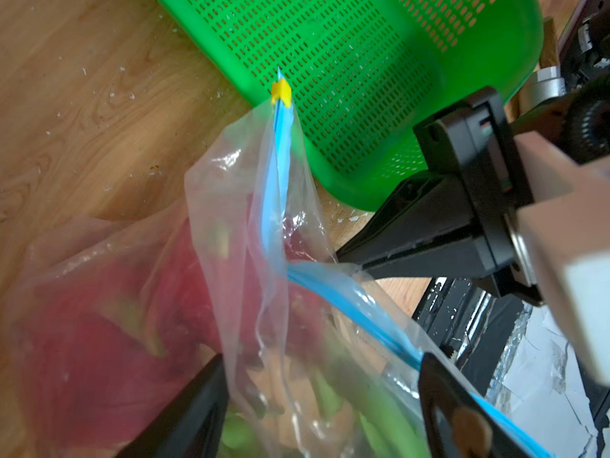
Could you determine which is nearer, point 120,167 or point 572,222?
point 572,222

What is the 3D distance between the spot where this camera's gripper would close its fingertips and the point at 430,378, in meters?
0.04

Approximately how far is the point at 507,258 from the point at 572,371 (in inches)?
13.57

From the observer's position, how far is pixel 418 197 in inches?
4.95

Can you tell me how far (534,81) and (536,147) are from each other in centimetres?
31.0

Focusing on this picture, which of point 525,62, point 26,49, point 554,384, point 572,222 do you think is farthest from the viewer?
point 554,384

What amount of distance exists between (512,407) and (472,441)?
34.2cm

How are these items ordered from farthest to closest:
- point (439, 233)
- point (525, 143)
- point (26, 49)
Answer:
point (26, 49) → point (439, 233) → point (525, 143)

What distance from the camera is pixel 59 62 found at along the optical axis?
0.26 metres

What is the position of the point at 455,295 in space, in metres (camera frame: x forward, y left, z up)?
(0.293, -0.179, -0.074)

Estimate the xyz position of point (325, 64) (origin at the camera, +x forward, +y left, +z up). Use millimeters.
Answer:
(286, -24, 176)

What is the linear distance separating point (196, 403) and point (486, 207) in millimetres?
133

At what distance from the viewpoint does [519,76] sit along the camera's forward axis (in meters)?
0.21

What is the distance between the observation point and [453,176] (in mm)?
117

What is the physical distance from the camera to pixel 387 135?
11.49 inches

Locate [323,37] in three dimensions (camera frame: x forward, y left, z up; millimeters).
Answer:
(287, -23, 206)

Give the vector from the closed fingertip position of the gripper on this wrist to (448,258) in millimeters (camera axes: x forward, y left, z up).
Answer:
(30, -66, 34)

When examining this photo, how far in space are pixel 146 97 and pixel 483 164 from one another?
0.30 metres

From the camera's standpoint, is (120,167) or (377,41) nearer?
(120,167)

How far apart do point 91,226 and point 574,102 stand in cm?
35.1

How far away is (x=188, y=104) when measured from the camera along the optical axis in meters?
0.27

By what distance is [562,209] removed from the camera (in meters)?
0.06

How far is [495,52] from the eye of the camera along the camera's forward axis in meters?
0.24

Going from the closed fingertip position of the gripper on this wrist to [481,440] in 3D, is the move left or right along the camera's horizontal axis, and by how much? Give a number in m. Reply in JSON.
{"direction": "right", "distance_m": 0.035}

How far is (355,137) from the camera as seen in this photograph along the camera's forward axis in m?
0.29

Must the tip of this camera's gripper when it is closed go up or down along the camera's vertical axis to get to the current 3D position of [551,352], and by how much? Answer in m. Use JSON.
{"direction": "down", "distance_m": 0.098}

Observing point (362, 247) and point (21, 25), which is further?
point (21, 25)
